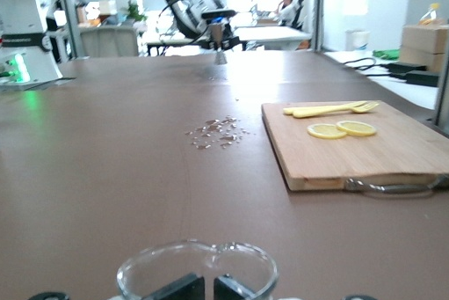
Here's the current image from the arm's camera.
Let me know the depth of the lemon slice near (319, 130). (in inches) 19.7
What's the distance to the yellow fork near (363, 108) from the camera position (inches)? 23.5
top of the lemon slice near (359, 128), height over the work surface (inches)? 1.0
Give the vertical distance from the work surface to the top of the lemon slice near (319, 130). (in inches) 0.9
